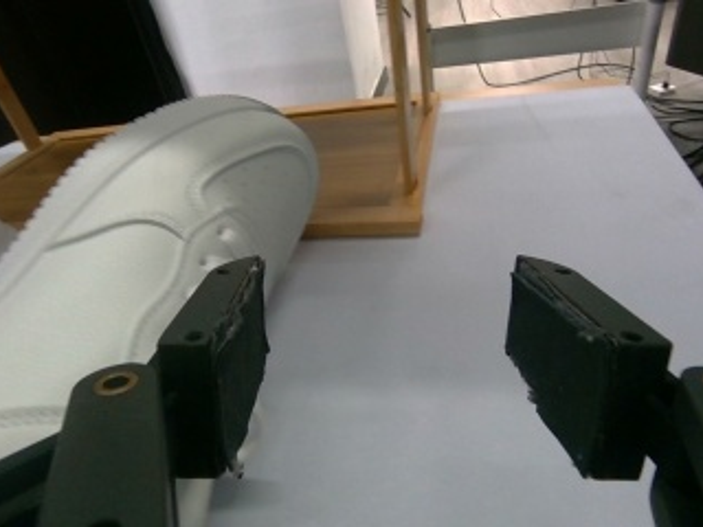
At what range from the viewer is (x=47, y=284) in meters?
0.150

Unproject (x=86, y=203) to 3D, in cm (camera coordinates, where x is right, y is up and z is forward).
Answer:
(-9.6, 2.2, 17.2)

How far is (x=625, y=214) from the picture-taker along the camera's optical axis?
278 millimetres

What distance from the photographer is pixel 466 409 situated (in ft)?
0.644

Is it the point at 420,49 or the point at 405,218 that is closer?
the point at 405,218

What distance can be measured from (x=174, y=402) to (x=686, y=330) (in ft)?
0.729

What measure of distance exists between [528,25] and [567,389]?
1.897 metres

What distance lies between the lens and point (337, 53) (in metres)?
1.807

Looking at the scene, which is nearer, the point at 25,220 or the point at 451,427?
the point at 451,427

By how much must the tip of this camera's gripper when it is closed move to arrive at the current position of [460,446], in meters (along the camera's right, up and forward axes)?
(0.034, -0.064, 0.072)

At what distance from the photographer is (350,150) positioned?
396 millimetres

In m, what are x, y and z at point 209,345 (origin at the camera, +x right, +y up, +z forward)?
(-0.020, -0.012, 0.069)

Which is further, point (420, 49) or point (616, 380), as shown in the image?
point (420, 49)

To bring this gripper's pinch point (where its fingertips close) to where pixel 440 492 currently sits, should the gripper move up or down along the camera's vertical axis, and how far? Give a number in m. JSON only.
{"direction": "down", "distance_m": 0.076}

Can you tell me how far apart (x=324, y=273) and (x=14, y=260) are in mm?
154

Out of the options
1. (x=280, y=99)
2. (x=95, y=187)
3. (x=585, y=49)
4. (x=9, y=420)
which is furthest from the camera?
(x=280, y=99)

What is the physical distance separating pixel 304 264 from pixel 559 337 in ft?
0.714

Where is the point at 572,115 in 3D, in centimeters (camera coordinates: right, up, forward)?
(18.0, 12.1, 39.0)

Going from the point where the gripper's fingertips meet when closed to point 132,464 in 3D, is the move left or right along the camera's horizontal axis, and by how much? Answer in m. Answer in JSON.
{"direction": "left", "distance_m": 0.032}

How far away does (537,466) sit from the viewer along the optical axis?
17.4 centimetres

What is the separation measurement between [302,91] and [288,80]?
2.59 inches

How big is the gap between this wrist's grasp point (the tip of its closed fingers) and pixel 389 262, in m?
0.167

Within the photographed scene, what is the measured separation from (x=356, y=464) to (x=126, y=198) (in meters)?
0.132

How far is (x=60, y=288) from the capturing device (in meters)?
0.148

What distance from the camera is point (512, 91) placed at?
1.476 feet

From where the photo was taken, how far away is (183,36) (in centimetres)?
180.6

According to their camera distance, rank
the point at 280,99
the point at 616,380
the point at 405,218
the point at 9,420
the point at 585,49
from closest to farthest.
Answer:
the point at 616,380 → the point at 9,420 → the point at 405,218 → the point at 585,49 → the point at 280,99
